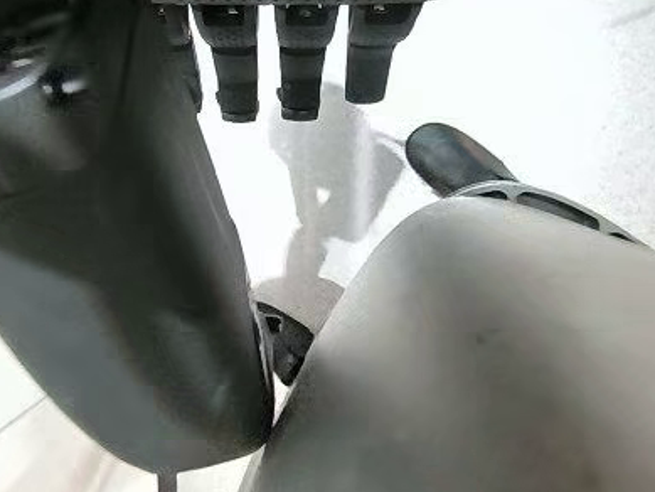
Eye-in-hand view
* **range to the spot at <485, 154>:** 607 millimetres
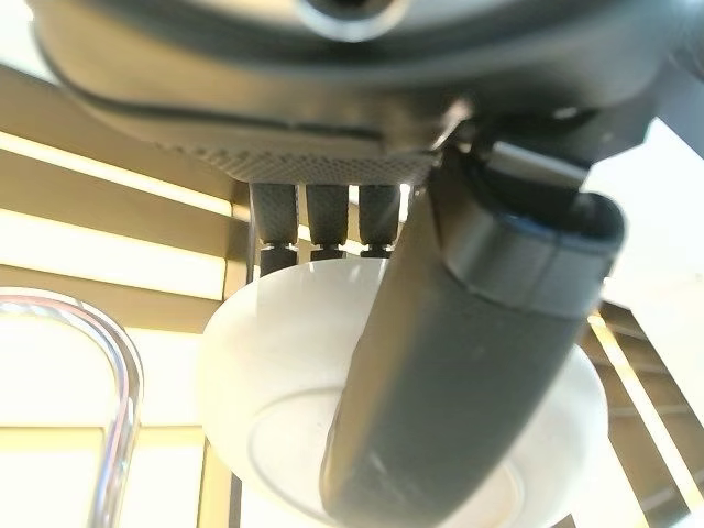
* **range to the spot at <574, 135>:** 51 millimetres
